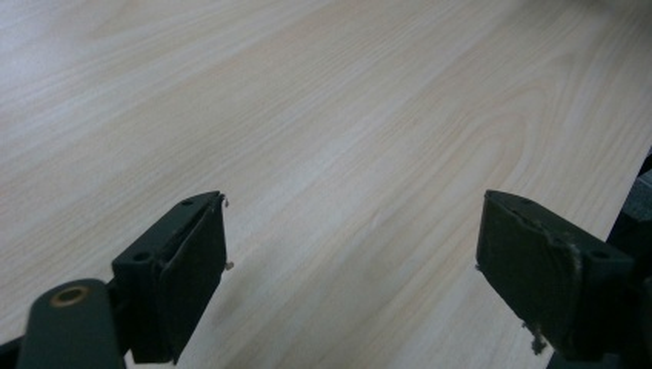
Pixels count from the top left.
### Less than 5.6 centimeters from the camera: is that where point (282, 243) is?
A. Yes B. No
B.

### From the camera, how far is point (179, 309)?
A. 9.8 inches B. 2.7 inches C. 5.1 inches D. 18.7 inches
B.

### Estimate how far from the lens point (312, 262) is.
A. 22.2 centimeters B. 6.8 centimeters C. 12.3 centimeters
C.

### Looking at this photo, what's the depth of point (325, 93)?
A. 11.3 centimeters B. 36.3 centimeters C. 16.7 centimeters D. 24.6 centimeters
C.

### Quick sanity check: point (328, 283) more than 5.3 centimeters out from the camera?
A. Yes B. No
A.

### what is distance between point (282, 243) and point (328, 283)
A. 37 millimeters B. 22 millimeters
B.

